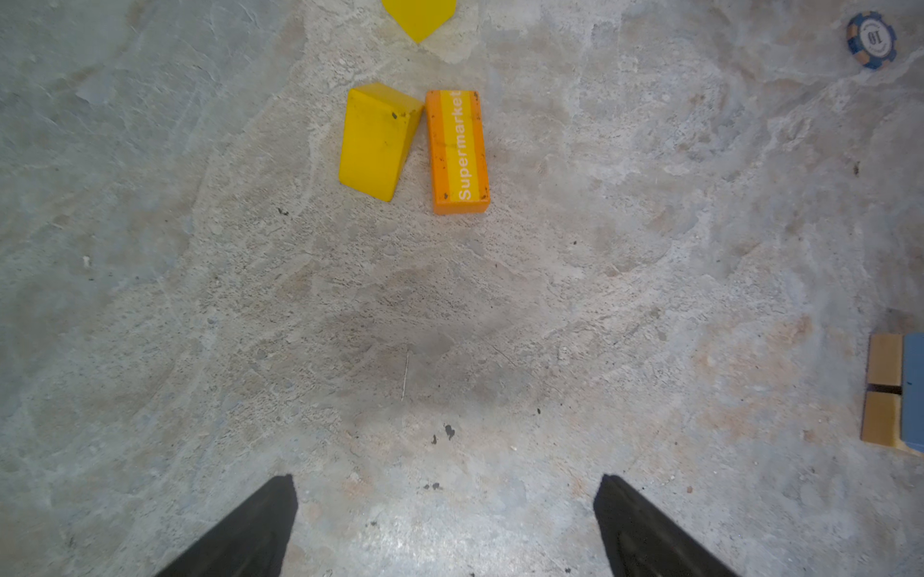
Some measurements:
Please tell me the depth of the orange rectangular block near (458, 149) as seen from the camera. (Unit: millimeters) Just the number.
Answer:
166
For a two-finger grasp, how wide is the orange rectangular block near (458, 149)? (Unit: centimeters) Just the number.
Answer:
2.8
